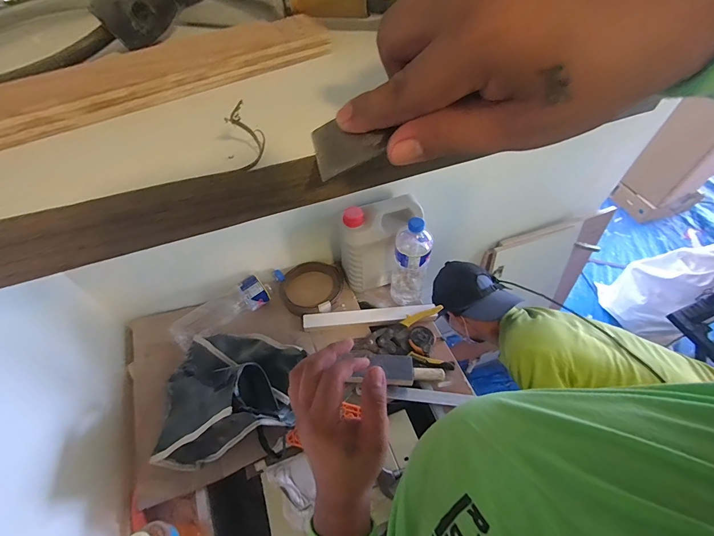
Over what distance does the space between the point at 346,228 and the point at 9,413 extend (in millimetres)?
606

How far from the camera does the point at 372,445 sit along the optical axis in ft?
0.97

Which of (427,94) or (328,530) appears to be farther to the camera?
(328,530)

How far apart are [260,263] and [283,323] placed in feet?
0.52

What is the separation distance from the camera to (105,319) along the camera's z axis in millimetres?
739

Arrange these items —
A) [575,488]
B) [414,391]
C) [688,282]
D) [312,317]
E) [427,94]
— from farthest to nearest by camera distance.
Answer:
1. [688,282]
2. [312,317]
3. [414,391]
4. [575,488]
5. [427,94]

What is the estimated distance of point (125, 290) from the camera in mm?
775

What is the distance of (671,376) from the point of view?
0.70 meters

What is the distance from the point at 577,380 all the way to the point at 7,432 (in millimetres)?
969

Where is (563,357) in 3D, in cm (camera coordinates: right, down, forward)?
(43.4, 18.9, 72.1)

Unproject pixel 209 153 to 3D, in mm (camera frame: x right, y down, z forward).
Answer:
(-85, -66, 198)

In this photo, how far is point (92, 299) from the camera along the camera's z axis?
0.72 m

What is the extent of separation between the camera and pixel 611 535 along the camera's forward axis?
0.18 meters

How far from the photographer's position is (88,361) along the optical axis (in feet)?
2.16

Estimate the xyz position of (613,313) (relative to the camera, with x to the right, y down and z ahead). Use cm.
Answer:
(133.0, 23.8, 177.3)

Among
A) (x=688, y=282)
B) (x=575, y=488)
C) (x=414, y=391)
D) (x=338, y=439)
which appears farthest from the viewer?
(x=688, y=282)

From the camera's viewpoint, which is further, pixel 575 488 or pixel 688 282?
pixel 688 282

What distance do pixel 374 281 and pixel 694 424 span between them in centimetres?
68.0

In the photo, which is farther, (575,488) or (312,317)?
(312,317)

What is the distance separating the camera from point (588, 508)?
197 mm

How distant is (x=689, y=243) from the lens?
83.04 inches

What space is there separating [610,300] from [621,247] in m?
0.54

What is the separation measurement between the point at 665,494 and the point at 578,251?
137.4 cm
